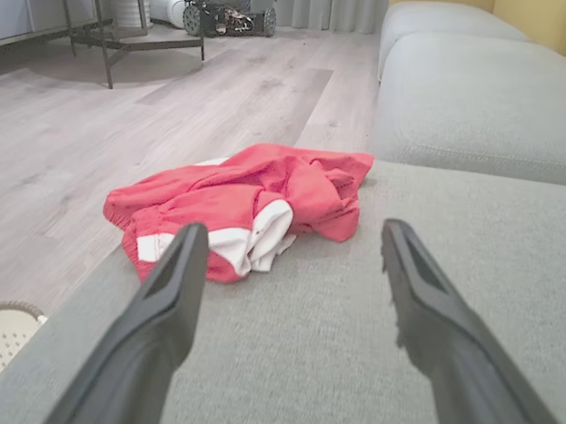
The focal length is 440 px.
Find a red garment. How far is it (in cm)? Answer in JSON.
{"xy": [277, 193], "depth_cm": 37.2}
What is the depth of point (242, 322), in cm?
30.9
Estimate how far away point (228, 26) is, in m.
3.295
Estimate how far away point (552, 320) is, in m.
0.311
